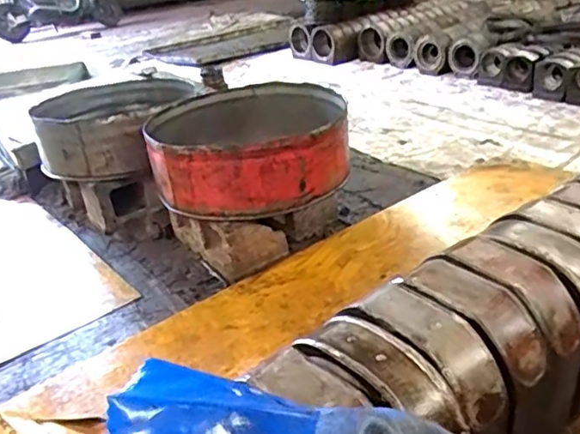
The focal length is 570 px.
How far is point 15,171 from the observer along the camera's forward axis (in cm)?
188.9

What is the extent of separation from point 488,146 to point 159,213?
1.241 m

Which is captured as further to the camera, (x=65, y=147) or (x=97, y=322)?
(x=65, y=147)

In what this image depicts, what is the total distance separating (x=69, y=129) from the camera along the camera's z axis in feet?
5.205

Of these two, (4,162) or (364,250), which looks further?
(4,162)

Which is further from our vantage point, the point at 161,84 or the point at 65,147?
the point at 161,84

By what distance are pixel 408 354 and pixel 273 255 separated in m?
0.811

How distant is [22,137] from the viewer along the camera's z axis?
2.587m

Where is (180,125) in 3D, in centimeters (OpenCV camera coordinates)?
(-31.5, -26.2, 163.3)

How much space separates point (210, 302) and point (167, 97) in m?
0.905

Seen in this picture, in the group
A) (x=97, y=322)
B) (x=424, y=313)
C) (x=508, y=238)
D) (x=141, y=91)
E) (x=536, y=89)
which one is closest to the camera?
(x=424, y=313)

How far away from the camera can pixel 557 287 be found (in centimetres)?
93.1

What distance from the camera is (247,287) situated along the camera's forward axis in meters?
1.444

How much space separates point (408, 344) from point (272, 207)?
0.683 meters

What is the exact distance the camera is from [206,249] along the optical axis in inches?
61.29

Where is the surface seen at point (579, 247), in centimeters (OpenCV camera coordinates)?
(49.3, 5.2, 99.4)

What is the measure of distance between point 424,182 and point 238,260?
2.401 ft

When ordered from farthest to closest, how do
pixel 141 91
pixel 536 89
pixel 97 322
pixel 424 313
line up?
pixel 536 89
pixel 141 91
pixel 97 322
pixel 424 313

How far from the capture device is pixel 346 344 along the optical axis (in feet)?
2.704

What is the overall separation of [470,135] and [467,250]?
1.383 m

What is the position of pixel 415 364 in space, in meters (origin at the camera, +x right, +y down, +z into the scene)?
(0.169, 0.199, 0.781)

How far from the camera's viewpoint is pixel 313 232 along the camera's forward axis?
67.14 inches

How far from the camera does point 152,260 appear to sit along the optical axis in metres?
1.642
